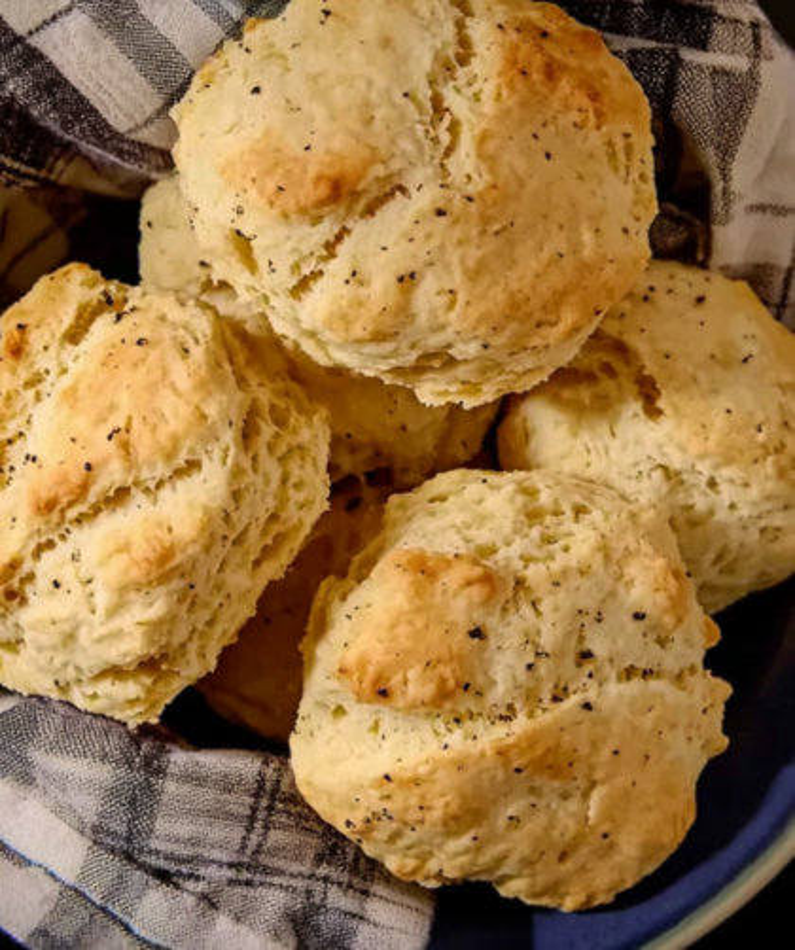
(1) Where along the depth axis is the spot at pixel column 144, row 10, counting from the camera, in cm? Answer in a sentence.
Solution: The spot at pixel column 144, row 10 sits 26.7cm from the camera.
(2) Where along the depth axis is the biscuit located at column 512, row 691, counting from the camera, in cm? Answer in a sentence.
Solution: The biscuit located at column 512, row 691 sits 25.0cm from the camera.
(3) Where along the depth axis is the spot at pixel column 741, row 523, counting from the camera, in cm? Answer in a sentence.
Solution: The spot at pixel column 741, row 523 sits 27.6cm from the camera.
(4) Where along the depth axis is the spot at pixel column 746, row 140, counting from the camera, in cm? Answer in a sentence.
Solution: The spot at pixel column 746, row 140 sits 28.2cm from the camera.
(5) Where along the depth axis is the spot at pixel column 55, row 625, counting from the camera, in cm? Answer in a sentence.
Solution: The spot at pixel column 55, row 625 sits 25.0cm from the camera.
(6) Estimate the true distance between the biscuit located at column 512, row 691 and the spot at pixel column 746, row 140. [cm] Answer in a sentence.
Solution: From the biscuit located at column 512, row 691 to the spot at pixel column 746, row 140 it is 10.9cm.
